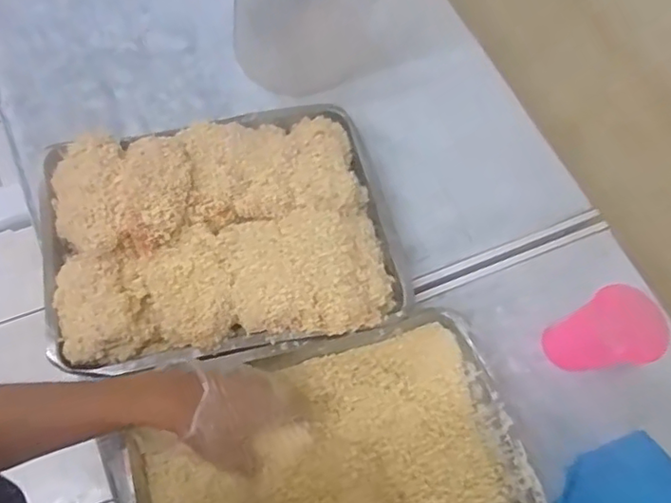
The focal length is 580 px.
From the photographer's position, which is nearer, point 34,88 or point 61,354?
point 61,354

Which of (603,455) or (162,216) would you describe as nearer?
(162,216)

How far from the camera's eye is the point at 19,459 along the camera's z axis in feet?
1.337

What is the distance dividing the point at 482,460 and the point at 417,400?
0.083 metres

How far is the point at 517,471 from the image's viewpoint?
0.606 m

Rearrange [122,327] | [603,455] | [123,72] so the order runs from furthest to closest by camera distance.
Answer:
[123,72], [603,455], [122,327]

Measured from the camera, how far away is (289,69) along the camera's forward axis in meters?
0.749

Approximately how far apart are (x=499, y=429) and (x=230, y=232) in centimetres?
33.8

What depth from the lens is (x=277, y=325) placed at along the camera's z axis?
1.919 feet

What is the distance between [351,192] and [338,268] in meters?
0.102

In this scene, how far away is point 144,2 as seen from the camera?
2.557ft

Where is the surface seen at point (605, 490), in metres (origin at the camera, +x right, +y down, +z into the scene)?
(0.252, 0.228, 0.618)

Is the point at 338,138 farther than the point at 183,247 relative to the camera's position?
Yes

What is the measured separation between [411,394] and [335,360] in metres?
0.088

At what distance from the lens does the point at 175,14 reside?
778 mm

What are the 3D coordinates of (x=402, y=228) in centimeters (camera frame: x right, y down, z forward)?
(7.7, -3.0, 73.2)

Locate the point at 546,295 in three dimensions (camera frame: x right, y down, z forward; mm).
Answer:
(245, 51, 755)

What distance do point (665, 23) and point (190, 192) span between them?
720 millimetres

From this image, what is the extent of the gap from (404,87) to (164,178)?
0.395 meters

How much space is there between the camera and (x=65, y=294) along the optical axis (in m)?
0.555

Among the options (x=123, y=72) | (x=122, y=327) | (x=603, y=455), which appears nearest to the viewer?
(x=122, y=327)

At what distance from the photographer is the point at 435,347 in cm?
66.0

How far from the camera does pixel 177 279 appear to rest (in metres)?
0.584
